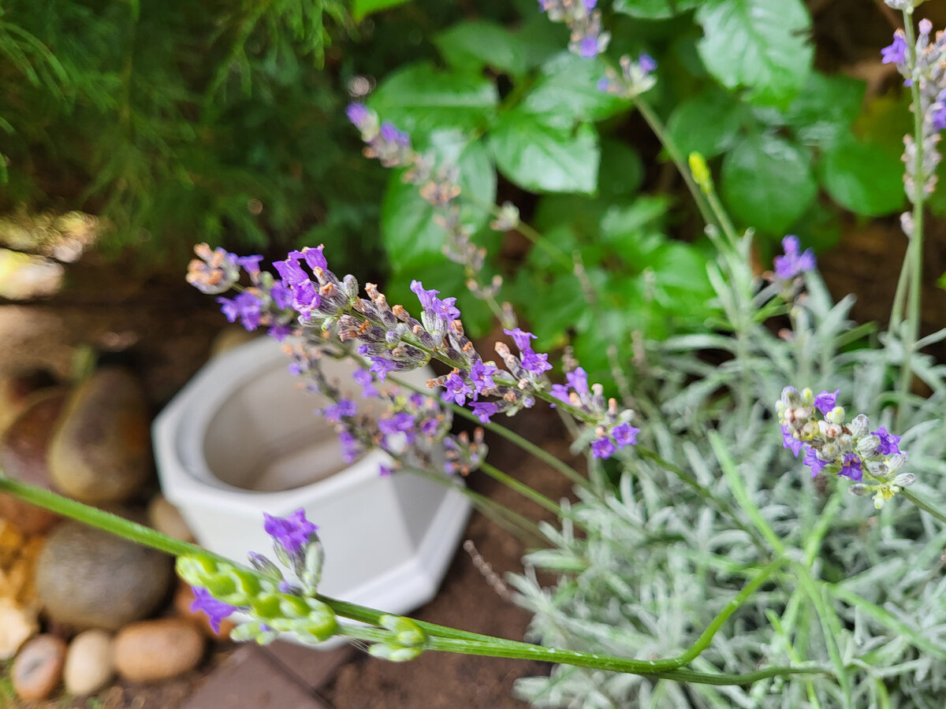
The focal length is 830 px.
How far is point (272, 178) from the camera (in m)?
0.564
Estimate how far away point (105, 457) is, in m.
0.566
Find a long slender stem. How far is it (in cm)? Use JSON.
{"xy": [914, 236], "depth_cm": 32.7}
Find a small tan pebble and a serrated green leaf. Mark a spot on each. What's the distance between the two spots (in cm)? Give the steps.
Small tan pebble: pixel (157, 649), depth ≈ 53.3 cm
Serrated green leaf: pixel (419, 214), depth ≈ 43.0 cm
Difference in the image plane ≈ 31.6 cm
Depth difference = 53.3 - 43.0 = 10.3 cm
Total distance = sqrt(difference in the image plane^2 + depth difference^2) = sqrt(31.6^2 + 10.3^2) = 33.2 cm
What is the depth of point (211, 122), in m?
0.522
